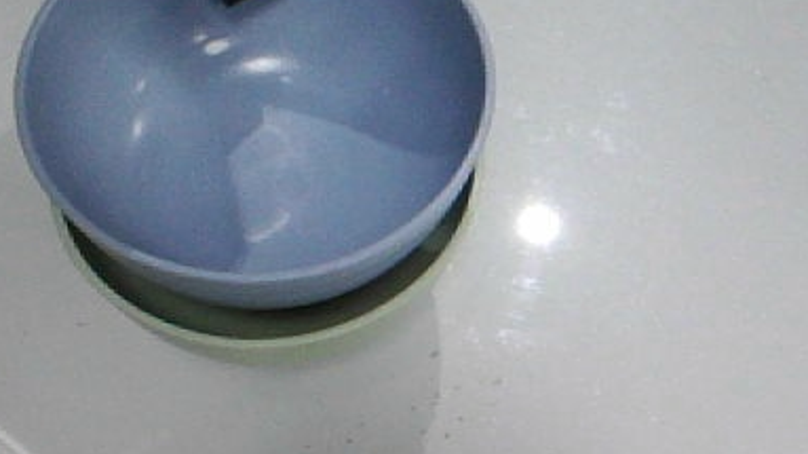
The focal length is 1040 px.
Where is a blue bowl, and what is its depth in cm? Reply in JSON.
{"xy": [262, 115], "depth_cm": 37.1}
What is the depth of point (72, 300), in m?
0.369
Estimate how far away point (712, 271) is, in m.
0.373
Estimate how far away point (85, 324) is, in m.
0.365
